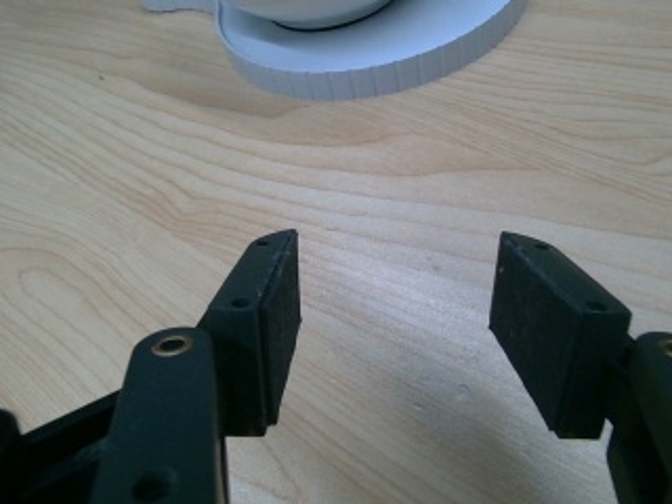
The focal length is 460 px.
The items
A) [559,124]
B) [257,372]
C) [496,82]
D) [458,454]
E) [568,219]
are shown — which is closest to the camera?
[257,372]

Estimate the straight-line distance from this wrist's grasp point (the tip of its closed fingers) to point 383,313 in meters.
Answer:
0.038

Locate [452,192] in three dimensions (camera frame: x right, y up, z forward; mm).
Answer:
(43, 22, 167)

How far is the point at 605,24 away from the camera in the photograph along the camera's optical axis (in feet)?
0.659

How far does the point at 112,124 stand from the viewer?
0.794 ft

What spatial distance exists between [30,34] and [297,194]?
0.276 meters

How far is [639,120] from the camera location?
16.6cm

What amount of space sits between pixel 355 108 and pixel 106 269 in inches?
4.92

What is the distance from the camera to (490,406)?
0.124m

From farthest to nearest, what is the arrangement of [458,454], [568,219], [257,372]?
[568,219]
[458,454]
[257,372]

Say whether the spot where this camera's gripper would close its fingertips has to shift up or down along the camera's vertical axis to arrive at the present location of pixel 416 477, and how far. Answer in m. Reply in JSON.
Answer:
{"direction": "down", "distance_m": 0.053}

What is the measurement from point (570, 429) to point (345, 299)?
86mm

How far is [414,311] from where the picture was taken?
14.5 cm

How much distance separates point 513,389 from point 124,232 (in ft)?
0.530

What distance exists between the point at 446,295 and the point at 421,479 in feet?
0.180

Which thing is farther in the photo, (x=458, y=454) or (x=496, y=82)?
(x=496, y=82)

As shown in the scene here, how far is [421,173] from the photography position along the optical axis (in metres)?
0.176

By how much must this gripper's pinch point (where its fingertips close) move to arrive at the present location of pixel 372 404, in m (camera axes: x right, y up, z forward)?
(-0.004, -0.038, 0.020)

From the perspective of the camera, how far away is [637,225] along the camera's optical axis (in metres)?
0.142

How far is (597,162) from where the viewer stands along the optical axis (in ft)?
0.523

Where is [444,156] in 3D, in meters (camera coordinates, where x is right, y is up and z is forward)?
(0.043, 0.038, 0.178)

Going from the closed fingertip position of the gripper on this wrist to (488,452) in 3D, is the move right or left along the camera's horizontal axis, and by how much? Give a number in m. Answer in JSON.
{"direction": "right", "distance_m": 0.025}

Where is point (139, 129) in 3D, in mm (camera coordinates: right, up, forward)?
(-99, 62, 235)

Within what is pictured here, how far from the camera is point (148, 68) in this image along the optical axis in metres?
0.267

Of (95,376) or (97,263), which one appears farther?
(97,263)

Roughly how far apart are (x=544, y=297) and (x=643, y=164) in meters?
0.110

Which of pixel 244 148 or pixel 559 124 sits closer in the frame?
pixel 559 124
